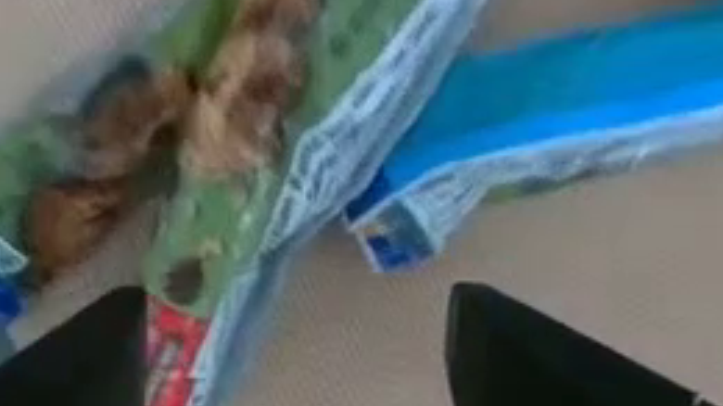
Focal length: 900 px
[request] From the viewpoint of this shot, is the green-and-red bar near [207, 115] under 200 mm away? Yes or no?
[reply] yes
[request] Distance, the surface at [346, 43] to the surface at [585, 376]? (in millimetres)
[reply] roughly 79 mm
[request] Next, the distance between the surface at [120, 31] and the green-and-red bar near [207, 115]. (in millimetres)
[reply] roughly 46 mm
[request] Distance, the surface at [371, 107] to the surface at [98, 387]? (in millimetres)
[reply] roughly 85 mm
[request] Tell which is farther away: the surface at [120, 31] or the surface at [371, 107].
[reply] the surface at [120, 31]
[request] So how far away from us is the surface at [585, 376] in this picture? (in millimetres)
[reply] roughly 85 mm
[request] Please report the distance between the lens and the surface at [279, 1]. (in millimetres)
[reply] roughly 149 mm
